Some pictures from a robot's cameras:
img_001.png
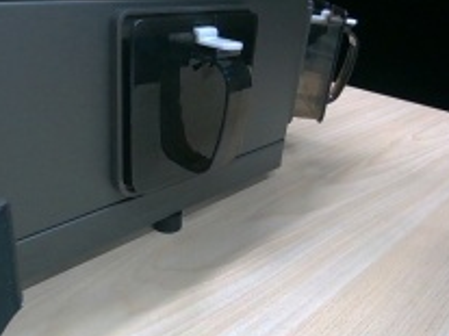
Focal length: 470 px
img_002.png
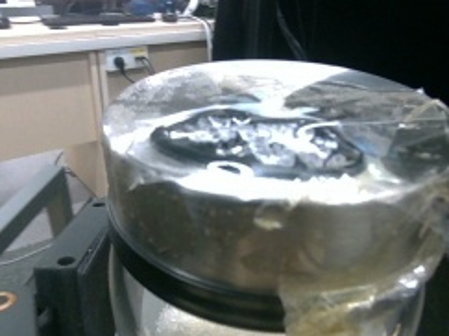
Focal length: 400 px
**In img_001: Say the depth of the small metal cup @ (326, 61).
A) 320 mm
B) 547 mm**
A

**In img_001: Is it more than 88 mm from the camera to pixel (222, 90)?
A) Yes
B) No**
A

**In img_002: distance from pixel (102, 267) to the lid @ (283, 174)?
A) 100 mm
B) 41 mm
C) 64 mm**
B

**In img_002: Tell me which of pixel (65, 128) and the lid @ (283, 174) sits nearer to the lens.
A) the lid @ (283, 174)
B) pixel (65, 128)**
A

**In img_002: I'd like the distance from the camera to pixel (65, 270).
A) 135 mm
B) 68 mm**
B

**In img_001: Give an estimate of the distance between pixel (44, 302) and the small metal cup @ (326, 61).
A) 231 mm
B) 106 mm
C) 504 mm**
A

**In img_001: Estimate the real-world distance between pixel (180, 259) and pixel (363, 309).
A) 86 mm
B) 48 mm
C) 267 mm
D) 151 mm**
A

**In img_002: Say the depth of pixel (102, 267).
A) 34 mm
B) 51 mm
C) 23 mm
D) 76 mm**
D

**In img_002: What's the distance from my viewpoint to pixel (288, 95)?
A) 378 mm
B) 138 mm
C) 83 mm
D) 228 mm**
C

